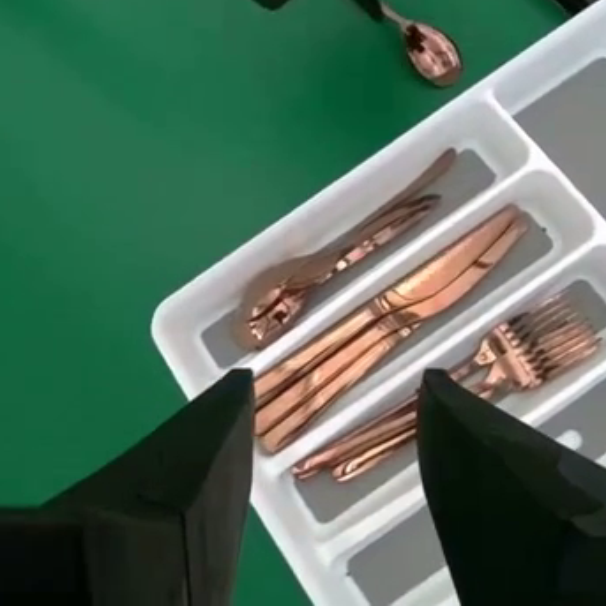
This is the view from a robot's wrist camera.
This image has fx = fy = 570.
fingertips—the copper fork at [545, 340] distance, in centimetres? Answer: 28.4 cm
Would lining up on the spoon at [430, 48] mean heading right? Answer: yes
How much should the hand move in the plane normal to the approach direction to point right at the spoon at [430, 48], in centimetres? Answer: right by 9.9 cm and up by 7.5 cm
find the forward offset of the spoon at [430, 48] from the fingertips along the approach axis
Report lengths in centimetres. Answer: 36.2 cm
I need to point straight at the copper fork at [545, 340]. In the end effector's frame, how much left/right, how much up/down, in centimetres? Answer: right by 15.1 cm and down by 9.6 cm
